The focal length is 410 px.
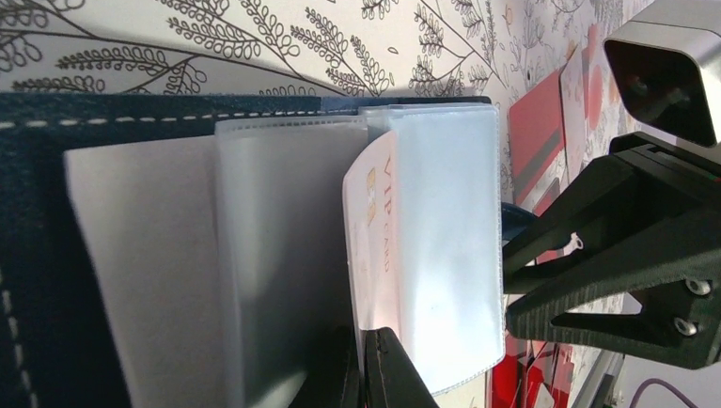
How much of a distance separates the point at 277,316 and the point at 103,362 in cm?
3.5

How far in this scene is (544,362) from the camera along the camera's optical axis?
284 millimetres

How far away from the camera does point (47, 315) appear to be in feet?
0.197

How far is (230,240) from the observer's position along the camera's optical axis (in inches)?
3.26

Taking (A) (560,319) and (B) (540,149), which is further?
(B) (540,149)

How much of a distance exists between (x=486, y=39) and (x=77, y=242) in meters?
0.159

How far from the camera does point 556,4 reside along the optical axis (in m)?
0.235

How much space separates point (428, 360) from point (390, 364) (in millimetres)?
73

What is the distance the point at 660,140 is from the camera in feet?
0.604

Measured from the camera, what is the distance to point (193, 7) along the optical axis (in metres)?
0.071

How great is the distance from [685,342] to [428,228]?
11.6 cm

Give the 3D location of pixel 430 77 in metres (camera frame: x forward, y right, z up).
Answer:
(0.134, 0.023, 0.042)

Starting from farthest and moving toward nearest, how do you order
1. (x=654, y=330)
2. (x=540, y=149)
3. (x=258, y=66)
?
(x=540, y=149) > (x=654, y=330) > (x=258, y=66)

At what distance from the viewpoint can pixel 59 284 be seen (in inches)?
2.40

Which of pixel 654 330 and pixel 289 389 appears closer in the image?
pixel 289 389

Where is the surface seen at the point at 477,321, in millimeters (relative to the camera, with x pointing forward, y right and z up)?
(146, 42, -42)

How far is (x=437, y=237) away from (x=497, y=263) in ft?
0.109

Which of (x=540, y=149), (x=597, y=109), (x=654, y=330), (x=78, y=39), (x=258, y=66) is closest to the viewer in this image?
(x=78, y=39)

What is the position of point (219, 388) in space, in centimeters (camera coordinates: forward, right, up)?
(8.7, -3.0, -4.0)

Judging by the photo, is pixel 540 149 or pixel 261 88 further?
pixel 540 149

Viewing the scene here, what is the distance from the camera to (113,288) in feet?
0.222

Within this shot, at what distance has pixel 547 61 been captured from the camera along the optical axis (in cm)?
23.2
